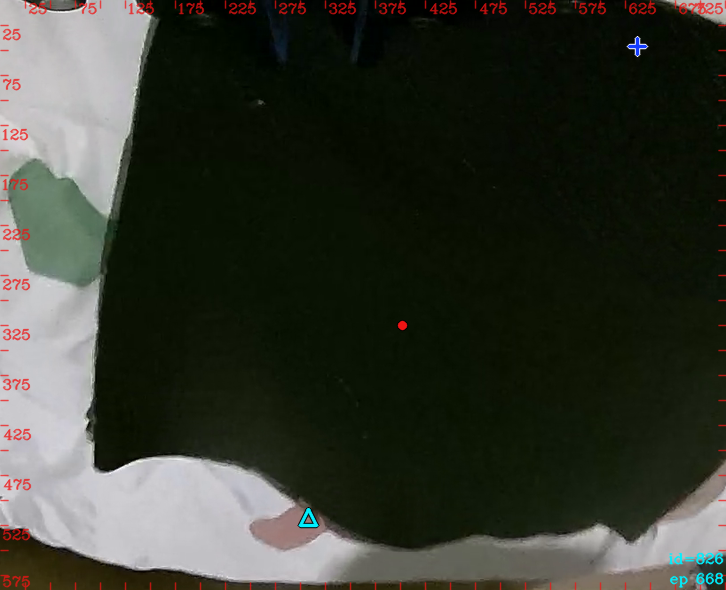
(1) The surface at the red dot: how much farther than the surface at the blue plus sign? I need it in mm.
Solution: Something like 55 mm.
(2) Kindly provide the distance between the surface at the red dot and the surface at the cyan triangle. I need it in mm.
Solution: My estimate is 191 mm.
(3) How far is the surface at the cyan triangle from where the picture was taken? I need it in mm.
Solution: 365 mm from the camera.
